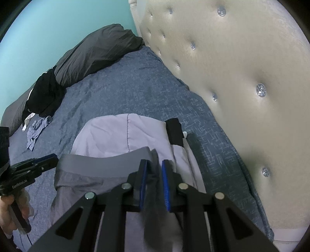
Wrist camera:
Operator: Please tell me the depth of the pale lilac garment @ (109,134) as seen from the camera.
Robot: Estimated at 17.1cm.
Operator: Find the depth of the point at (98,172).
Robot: 13.8cm.
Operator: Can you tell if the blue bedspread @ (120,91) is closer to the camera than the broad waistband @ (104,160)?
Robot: No
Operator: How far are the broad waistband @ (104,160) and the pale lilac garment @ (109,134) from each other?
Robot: About 4.2cm, straight-line.
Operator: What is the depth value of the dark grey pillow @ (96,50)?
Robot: Looks like 52.1cm.
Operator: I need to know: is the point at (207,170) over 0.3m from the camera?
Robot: No
